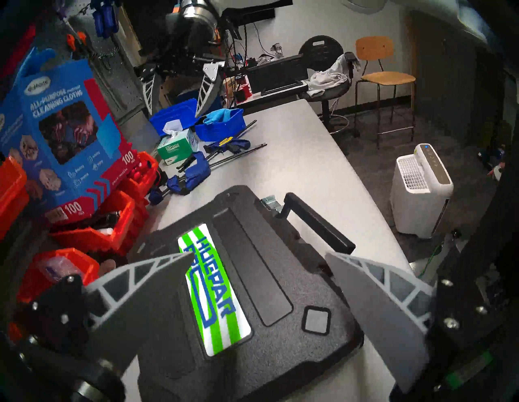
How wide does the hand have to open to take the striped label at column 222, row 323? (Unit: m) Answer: 0.043 meters
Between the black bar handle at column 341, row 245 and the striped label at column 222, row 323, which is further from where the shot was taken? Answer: The black bar handle
